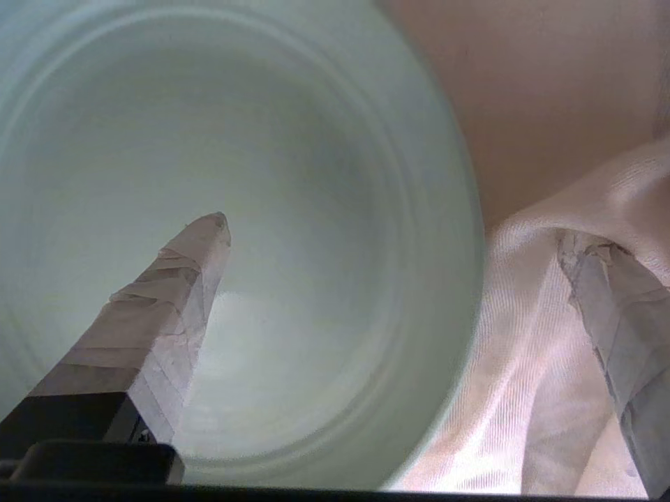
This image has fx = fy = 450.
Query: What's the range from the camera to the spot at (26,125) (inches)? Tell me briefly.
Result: The spot at (26,125) lies at roughly 6.7 in from the camera.
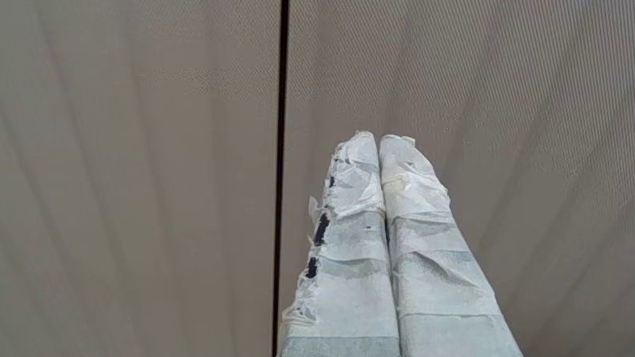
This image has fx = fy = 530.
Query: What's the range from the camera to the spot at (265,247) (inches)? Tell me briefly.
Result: The spot at (265,247) lies at roughly 24.7 in from the camera.
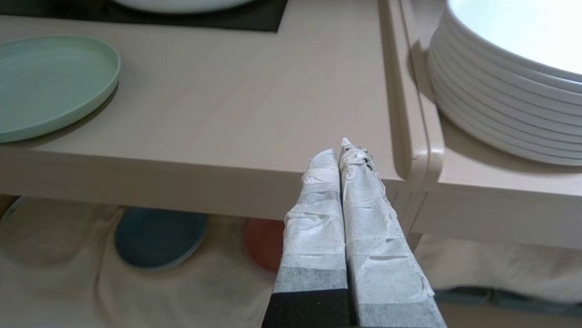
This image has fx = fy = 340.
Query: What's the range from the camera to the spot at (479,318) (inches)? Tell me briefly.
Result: The spot at (479,318) lies at roughly 25.3 in from the camera.
